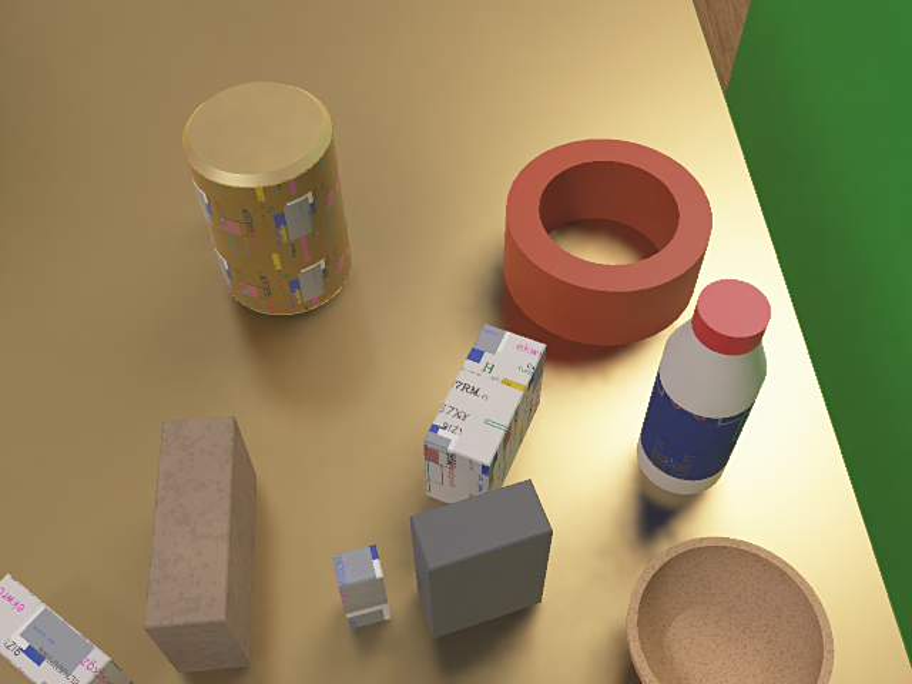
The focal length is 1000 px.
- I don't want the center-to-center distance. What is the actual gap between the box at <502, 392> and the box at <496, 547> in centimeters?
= 2
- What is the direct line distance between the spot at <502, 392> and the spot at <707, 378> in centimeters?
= 10
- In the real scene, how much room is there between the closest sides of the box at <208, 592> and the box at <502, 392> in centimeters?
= 8
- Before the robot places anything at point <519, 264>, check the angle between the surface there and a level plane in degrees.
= 90
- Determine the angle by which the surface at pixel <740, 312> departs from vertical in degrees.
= 90
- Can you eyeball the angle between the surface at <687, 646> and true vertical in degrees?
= 90
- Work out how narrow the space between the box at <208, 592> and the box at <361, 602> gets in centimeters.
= 4
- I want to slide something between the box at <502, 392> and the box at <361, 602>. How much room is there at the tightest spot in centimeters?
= 5
